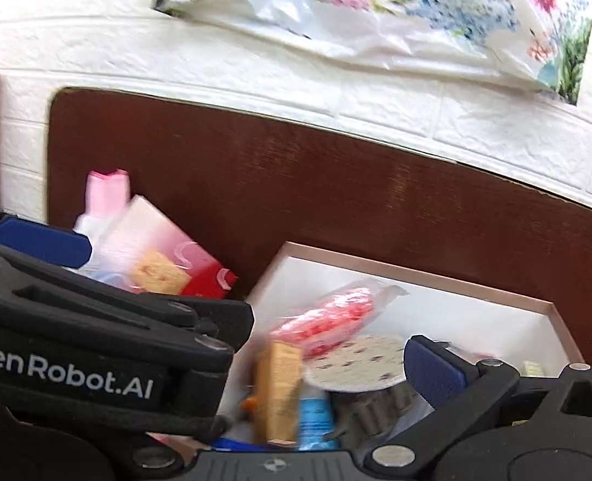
**Question:** Check whether the spot at pixel column 543, row 42 lies at a greater depth than the spot at pixel column 459, row 418. (Y/N)
**Answer:** Y.

**Question:** Which is more close to camera, the spot at pixel column 113, row 236 or the spot at pixel column 536, row 20? Reply in plain English.
**Answer:** The spot at pixel column 536, row 20, by the look of it.

**Question:** The spot at pixel column 481, row 401 to the spot at pixel column 536, row 20, how far? Reply in plain English.
**Answer:** Straight line: 0.353m.

**Question:** What margin of depth does the spot at pixel column 443, row 224 have over the spot at pixel column 481, row 401? Reply in plain English.
**Answer:** By about 0.320m.

**Question:** The spot at pixel column 443, row 224 from the spot at pixel column 543, row 42, distance? Reply in plain English.
**Answer:** Roughly 0.209m.

**Question:** Can you tell how far the spot at pixel column 290, row 318 is from the camera? Reply in plain English.
**Answer:** About 0.327m.

**Question:** Kindly provide the distance between the spot at pixel column 290, row 318 and the spot at pixel column 459, row 418. Reply in plain English.
**Answer:** Around 0.264m, point to point.

